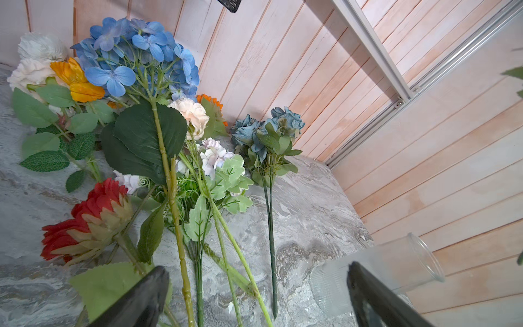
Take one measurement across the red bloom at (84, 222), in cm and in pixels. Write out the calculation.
Real span ~ 5.0 cm
Edge pixels: (73, 208), (104, 247)
Apparent span = sqrt((104 - 73)**2 + (247 - 208)**2) = 50 px
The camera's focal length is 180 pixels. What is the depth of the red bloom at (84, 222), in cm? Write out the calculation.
Depth = focal length * real span / apparent span = 180 * 5.0 / 50 = 18.0 cm
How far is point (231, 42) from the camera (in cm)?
39.6
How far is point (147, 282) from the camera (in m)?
0.079
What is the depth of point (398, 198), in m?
0.694
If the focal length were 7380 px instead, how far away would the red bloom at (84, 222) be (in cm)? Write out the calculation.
Depth = focal length * real span / apparent span = 7380 * 5.0 / 50 = 738.0 cm
